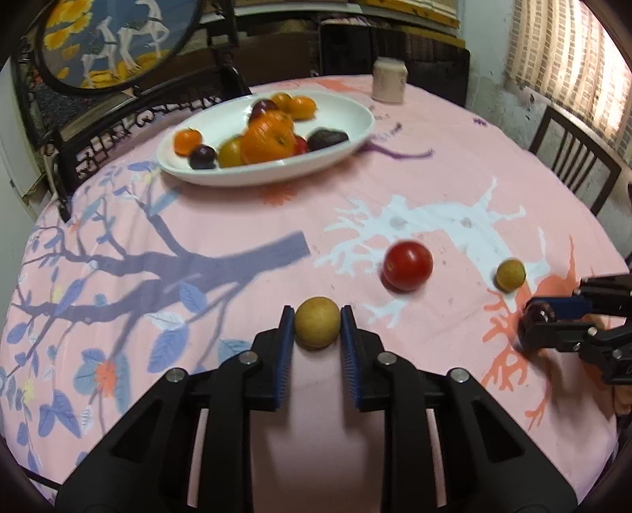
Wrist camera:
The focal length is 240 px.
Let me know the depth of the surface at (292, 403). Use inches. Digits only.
4
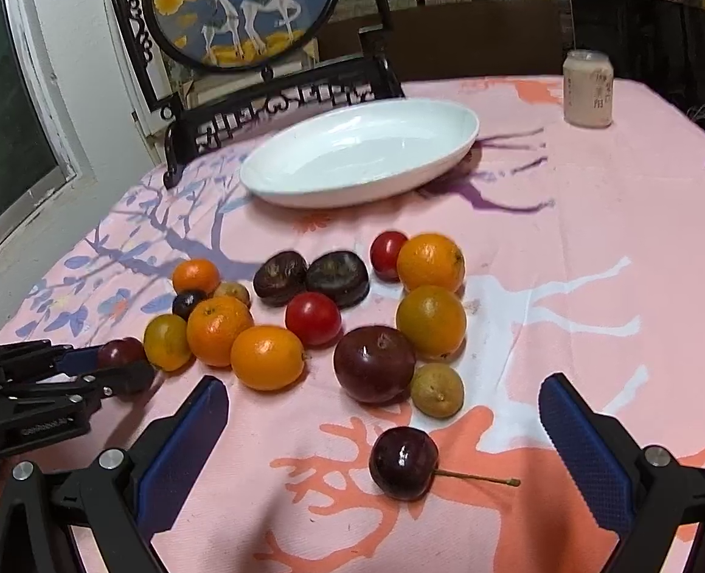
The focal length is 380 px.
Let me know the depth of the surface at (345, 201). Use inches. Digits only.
12
